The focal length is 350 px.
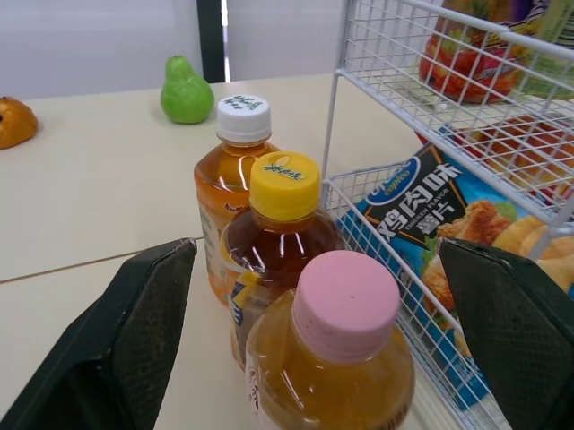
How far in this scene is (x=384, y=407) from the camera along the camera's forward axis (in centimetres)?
11.0

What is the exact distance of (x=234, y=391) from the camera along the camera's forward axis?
225mm

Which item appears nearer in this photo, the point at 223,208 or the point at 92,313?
the point at 92,313

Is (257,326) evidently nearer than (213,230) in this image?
Yes

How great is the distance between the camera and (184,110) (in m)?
0.48

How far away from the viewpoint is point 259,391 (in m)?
0.12

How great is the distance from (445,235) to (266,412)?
16.5cm

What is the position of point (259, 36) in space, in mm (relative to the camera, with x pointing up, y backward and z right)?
(397, -775, -66)

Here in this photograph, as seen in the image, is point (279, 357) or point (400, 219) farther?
point (400, 219)

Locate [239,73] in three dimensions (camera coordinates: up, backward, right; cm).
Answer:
(32.8, -80.8, -11.6)

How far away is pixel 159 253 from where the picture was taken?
0.08m

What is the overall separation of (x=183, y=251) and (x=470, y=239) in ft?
0.63

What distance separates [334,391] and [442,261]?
50 millimetres

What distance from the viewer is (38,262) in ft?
0.97

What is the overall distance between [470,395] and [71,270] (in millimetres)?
310

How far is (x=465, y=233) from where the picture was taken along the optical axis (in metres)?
0.22

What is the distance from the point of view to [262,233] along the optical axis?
0.529ft

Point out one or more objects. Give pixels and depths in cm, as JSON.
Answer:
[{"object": "white-capped bottle", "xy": [224, 179], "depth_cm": 20.2}, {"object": "pink-capped bottle", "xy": [332, 366], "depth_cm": 10.2}, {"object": "yellow-capped bottle", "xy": [277, 250], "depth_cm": 15.9}]
